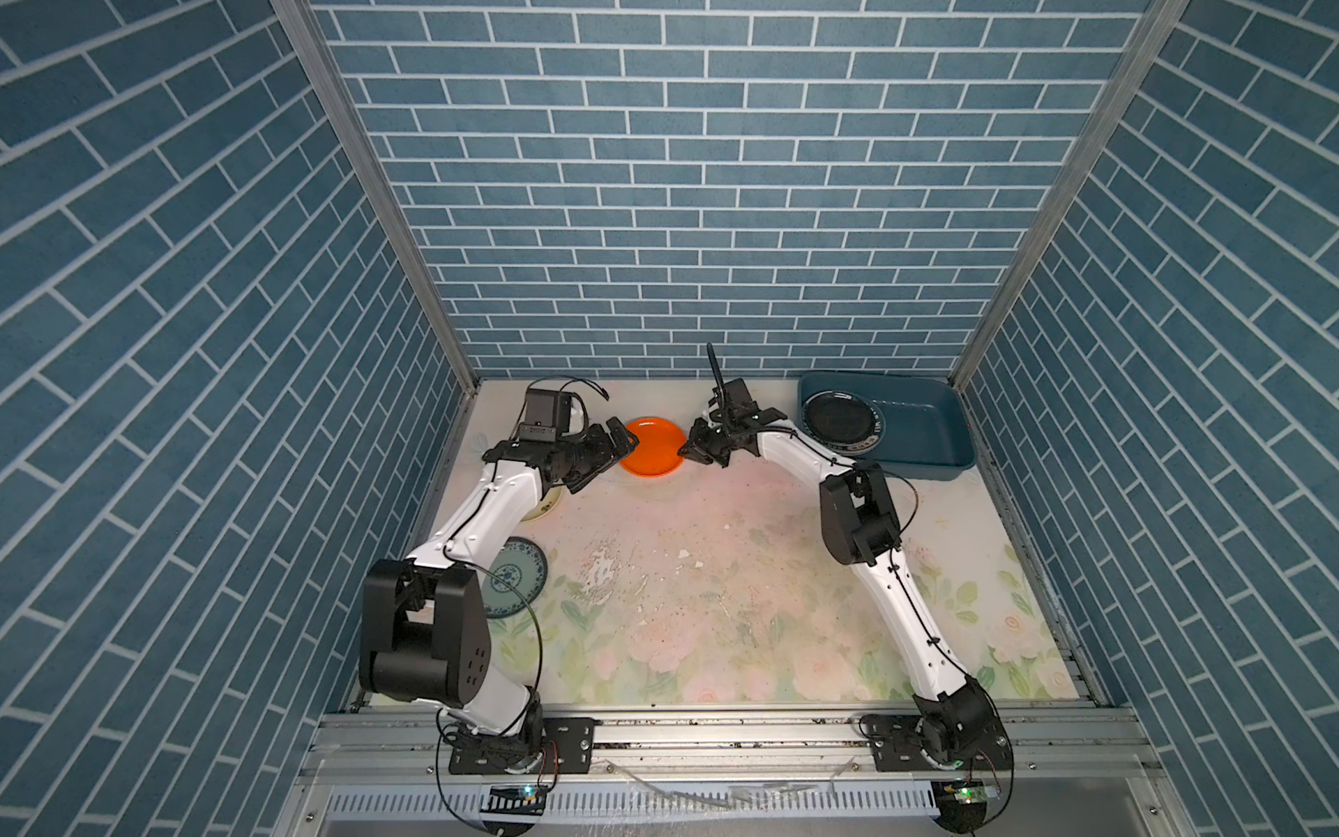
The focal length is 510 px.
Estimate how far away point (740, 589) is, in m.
0.911
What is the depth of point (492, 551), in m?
0.532
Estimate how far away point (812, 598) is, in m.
0.904
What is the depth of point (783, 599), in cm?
90.2
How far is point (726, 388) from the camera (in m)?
0.936
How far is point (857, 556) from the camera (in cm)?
70.2
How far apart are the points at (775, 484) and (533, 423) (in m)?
0.542
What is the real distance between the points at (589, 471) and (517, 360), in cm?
57.3
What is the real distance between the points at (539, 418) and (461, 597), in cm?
30.4
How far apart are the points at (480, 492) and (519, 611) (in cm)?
40.9
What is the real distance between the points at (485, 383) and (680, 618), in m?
0.758
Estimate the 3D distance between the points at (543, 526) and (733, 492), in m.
0.380
